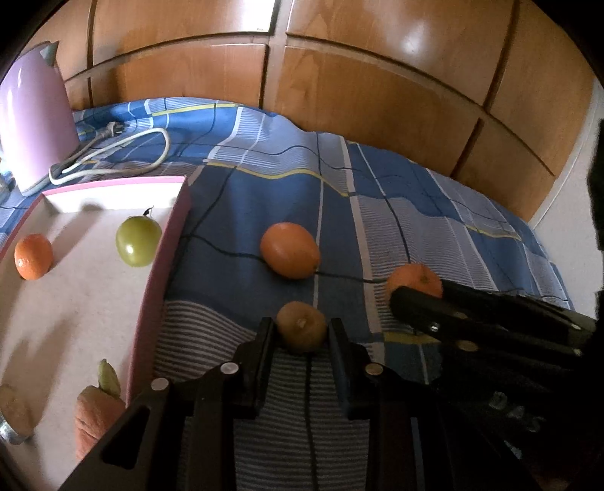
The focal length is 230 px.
Question: Which is further into the scene, the pink tray at (159, 280) or the surface at (208, 437)?
Answer: The pink tray at (159, 280).

Question: Which is further into the scene, the surface at (404, 250) or the green fruit at (138, 240)?
Answer: The surface at (404, 250).

Question: Which is further into the scene, the surface at (329, 255) or the surface at (164, 310)?
Answer: The surface at (329, 255).

Question: Which is further into the scene, the surface at (383, 98) or the brown kiwi at (301, 331)?
Answer: The surface at (383, 98).

Question: Which is further into the scene, the surface at (472, 258) or the surface at (399, 287)?
Answer: The surface at (472, 258).

Question: Determine the distance from the green fruit at (138, 240) to the surface at (383, 98). Answer in metres.
Answer: ~0.387 m.

Question: how far apart the pink tray at (159, 280) and the surface at (399, 287)
Answer in metres.
Answer: ~0.134 m.

